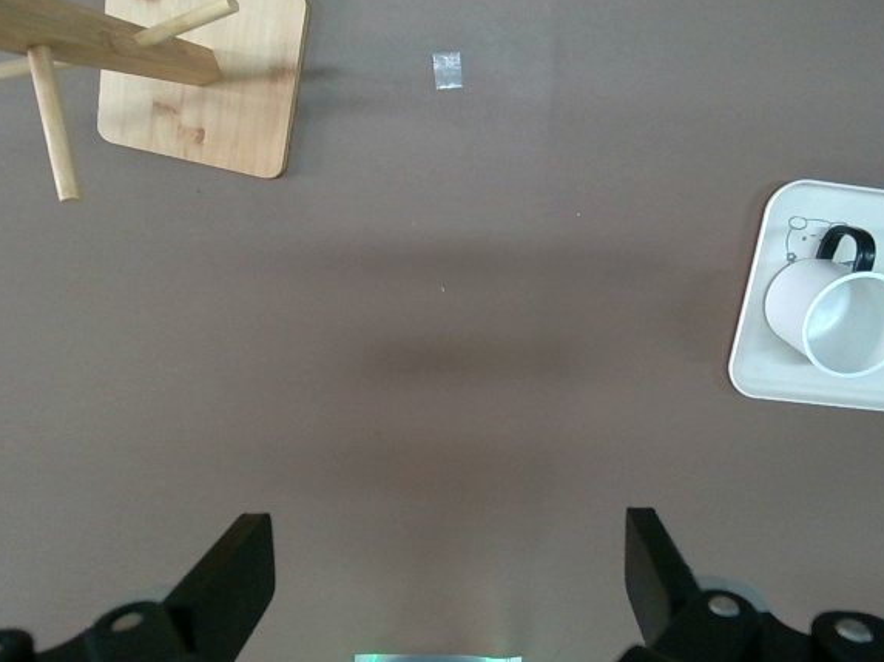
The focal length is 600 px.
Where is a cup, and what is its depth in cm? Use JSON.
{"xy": [844, 315], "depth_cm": 59.1}
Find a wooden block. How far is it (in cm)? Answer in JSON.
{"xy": [233, 122], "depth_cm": 52.5}
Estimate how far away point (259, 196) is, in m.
0.55
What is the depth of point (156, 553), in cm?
64.2
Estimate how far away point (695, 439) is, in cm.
62.3
